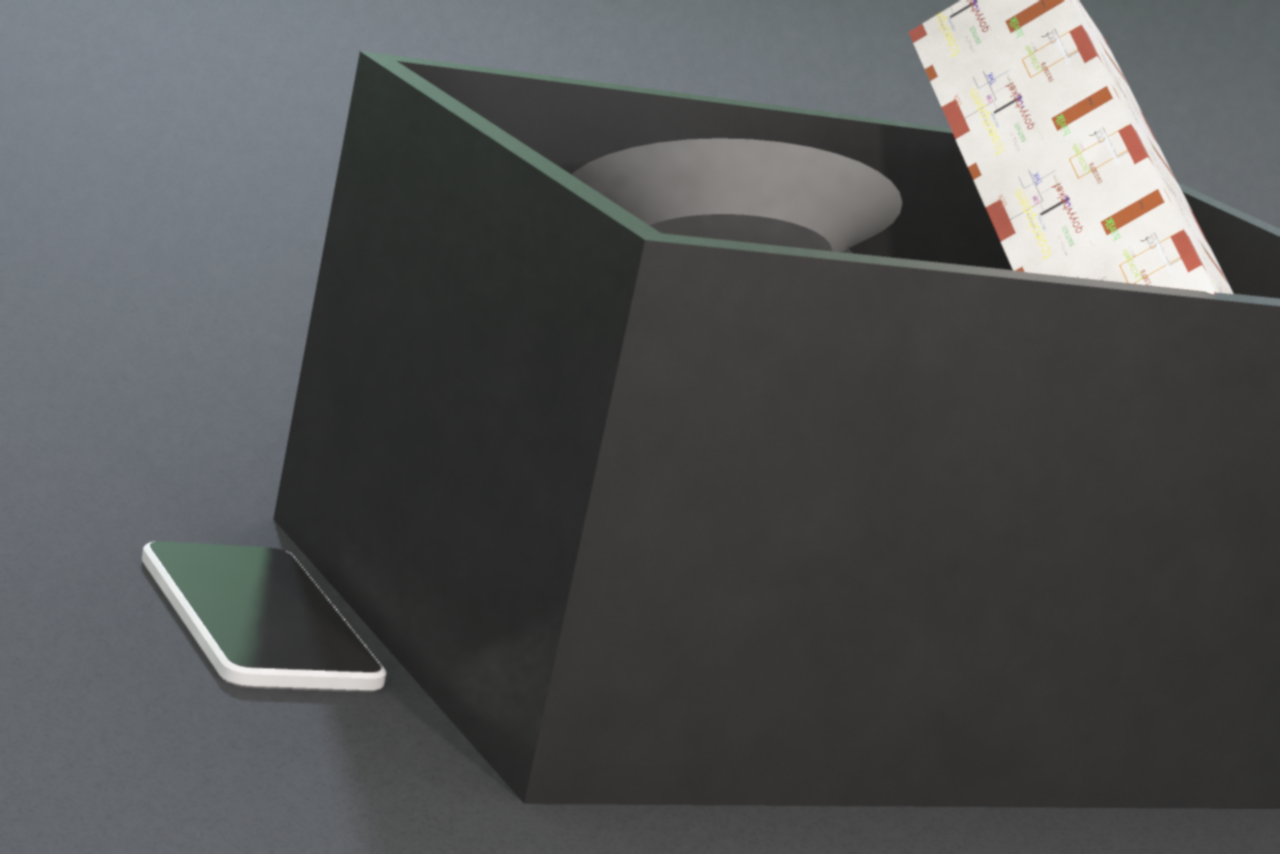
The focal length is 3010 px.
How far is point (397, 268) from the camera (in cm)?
126.6
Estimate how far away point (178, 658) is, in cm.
119.1
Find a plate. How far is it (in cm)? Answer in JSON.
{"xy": [748, 192], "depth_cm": 125.7}
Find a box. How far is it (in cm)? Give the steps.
Position in the image: (1061, 146)
Edge pixels: (984, 203), (1146, 122)
Size in pixels = √((1146 - 984)² + (203 - 122)²) = 181 px
True size ≈ 8.2 cm
Depth = focal length × true size / size in pixels = 3010 × 8.2 / 181 = 136.4 cm
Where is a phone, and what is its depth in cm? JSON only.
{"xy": [262, 618], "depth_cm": 122.9}
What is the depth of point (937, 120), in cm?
295.6
